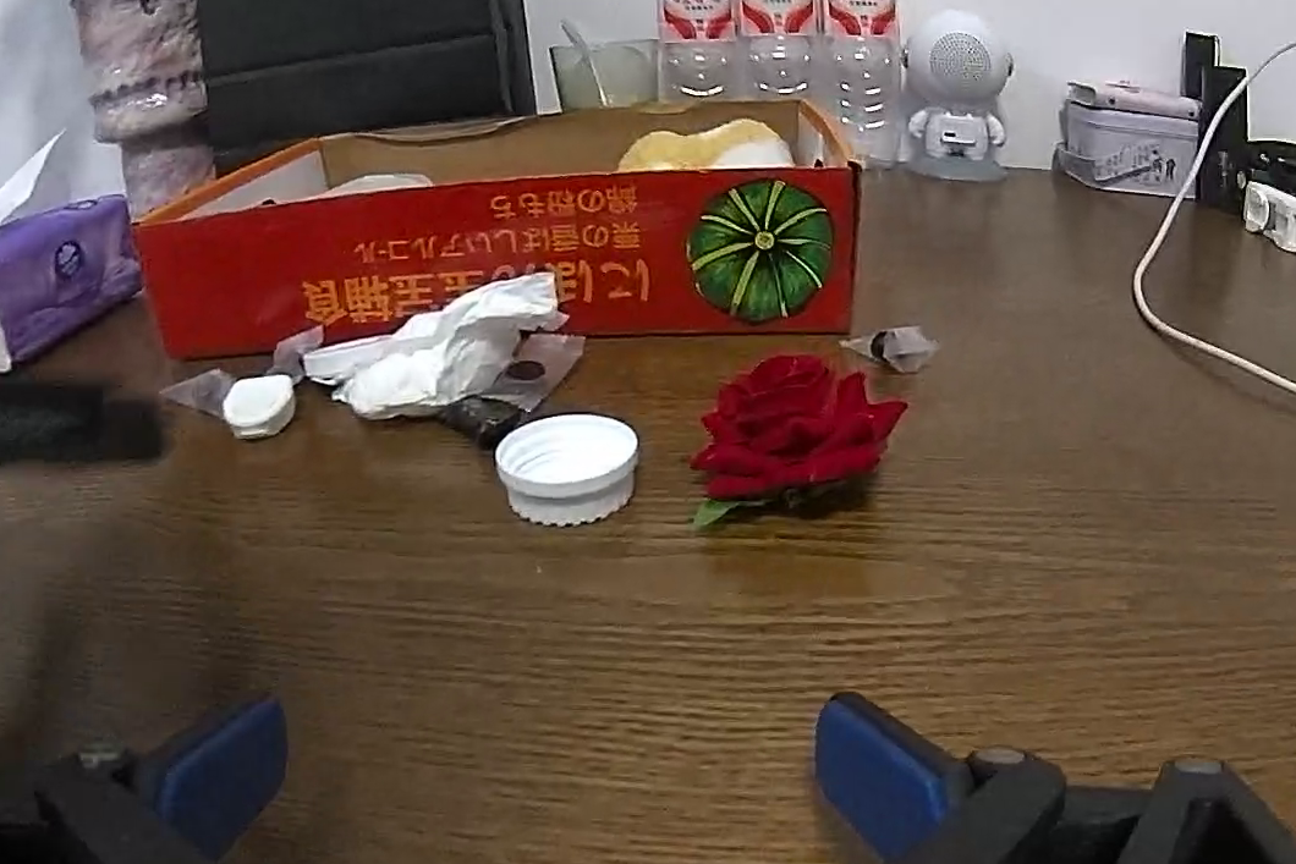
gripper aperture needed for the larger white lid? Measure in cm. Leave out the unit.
4.0
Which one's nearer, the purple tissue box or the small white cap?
small white cap
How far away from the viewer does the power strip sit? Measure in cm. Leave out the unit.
43.9
